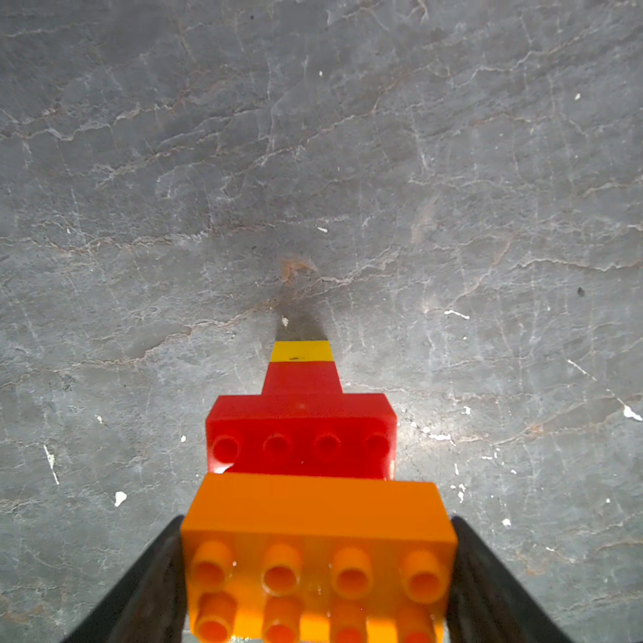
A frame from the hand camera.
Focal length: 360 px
Prompt: The wide red brick located at x=300, y=424 closer than 0.6 inches to the fingertips?
A) No
B) Yes
Response: A

Prompt: The orange brick located at x=319, y=512 closer than 1 inch to the fingertips?
A) Yes
B) No
Response: A

